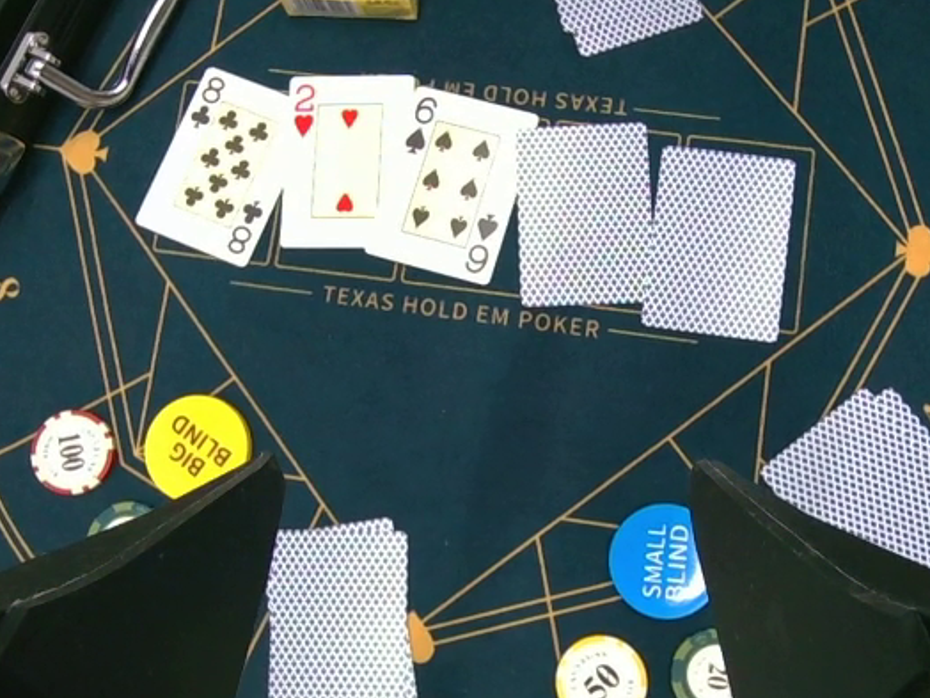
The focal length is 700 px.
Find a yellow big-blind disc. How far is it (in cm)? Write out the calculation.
Position in the image: (199, 439)
Endpoints: (146, 464), (241, 416)
Size in the image = sqrt((241 - 146)**2 + (464 - 416)**2) = 106 px
True size ~ 5.1 cm
Distance from the camera = focal length * true size / size in the image = 700 * 5.1 / 106 = 33.7 cm
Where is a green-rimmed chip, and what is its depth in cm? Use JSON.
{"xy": [700, 682], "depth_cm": 30.4}
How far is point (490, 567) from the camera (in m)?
0.316
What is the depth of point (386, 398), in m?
0.326
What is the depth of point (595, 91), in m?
0.336
